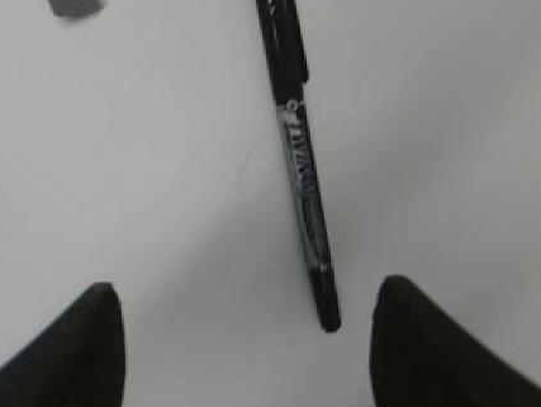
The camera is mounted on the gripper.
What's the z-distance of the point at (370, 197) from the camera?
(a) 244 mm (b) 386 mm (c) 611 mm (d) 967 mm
a
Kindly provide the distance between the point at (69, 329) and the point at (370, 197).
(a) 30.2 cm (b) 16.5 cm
b
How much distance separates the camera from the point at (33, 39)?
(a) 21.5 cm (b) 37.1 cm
a
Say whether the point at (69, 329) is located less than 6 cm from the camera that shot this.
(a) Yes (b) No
b
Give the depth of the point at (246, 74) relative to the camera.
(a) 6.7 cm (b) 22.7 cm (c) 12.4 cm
b
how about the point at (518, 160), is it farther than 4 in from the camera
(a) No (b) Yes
b
